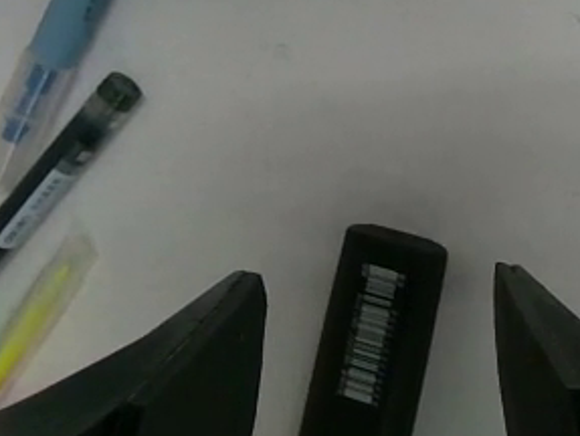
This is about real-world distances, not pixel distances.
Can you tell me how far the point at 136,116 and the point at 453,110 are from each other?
81 mm

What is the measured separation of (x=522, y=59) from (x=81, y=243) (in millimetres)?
124

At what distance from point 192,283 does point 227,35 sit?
0.210 ft

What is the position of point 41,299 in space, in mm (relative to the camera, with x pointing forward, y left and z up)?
(226, 66, -22)

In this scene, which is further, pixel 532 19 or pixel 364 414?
pixel 364 414

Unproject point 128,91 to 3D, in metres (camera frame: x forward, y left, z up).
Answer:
(0.199, 0.038, 0.031)

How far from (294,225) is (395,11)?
0.06 metres

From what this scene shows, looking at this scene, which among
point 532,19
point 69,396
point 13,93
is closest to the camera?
point 69,396

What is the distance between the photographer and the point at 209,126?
0.20 metres

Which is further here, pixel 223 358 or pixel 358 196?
pixel 358 196

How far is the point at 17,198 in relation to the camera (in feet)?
0.71

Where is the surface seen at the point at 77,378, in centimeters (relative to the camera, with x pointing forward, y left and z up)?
(9.9, 2.5, -1.9)

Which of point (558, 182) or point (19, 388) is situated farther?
point (19, 388)

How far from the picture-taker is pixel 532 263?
0.17 m

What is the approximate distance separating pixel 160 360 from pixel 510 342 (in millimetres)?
54

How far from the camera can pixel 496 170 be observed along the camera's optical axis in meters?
0.17

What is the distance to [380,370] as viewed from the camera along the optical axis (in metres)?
0.18

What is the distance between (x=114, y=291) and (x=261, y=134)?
62 millimetres

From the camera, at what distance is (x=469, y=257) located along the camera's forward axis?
181mm

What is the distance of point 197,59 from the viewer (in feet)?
0.64

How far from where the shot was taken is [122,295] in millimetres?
221

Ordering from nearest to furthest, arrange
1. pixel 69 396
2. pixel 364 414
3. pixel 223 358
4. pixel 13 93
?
pixel 69 396 < pixel 223 358 < pixel 364 414 < pixel 13 93

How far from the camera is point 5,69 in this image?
0.716 feet
